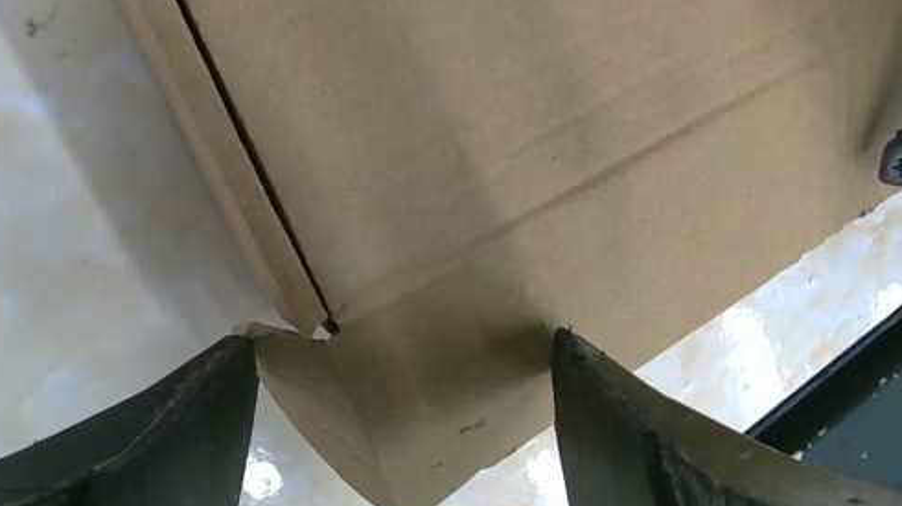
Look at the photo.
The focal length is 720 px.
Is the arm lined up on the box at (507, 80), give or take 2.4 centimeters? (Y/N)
N
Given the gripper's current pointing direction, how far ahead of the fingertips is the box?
Approx. 2.8 centimeters
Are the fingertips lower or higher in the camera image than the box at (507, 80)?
Lower
